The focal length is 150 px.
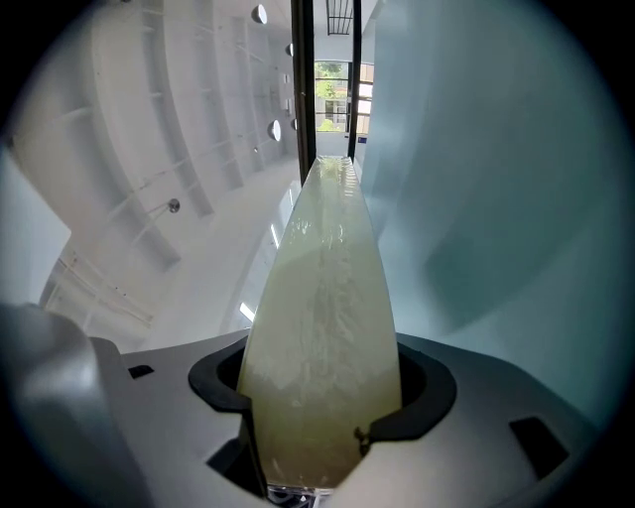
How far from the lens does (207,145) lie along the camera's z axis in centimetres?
245.3

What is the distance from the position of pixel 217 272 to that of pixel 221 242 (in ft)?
2.349

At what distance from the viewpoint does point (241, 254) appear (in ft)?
8.097

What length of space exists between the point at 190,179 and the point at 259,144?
2.846 metres

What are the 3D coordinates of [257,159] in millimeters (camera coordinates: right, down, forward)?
(-2022, -3155, 4264)

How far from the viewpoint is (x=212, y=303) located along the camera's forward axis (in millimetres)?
1828

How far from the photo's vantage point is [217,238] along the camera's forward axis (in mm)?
2651

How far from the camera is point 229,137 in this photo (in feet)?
9.680

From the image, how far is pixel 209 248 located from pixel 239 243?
59.1 centimetres

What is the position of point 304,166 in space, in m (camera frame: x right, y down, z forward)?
(-0.068, -0.410, 0.634)

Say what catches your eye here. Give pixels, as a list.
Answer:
- table (496,149)
- box (321,299)

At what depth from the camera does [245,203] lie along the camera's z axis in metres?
3.474

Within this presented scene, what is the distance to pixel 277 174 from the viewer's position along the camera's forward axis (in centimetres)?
476.4

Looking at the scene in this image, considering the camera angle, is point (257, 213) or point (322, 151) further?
point (322, 151)

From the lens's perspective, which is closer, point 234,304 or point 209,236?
point 234,304

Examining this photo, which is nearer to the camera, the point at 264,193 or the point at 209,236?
the point at 209,236

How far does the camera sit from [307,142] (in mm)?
557

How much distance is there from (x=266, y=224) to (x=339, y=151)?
5.483 meters
